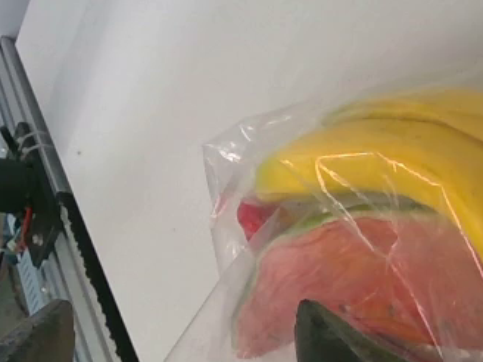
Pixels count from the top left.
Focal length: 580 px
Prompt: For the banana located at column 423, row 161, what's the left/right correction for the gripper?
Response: 3.2 inches to the right.

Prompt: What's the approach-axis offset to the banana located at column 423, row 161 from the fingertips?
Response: 2.4 inches.

